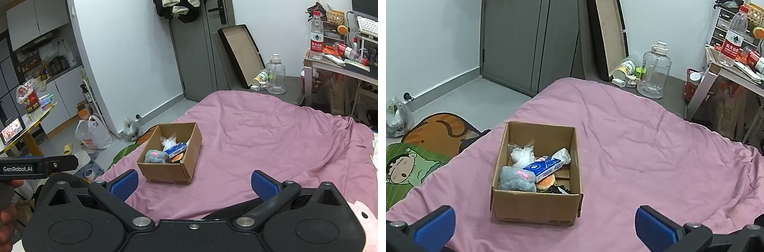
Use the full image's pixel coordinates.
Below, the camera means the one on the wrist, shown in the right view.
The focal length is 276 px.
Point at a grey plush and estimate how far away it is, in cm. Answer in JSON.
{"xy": [515, 179], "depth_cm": 46.4}
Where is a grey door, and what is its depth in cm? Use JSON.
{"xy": [527, 17], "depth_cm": 153.2}
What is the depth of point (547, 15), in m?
1.462
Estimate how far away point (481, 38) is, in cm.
178.3
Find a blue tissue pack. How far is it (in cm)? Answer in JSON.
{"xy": [545, 165], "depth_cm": 55.1}
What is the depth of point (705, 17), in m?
1.031
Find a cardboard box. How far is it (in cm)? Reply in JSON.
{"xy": [536, 208], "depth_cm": 46.8}
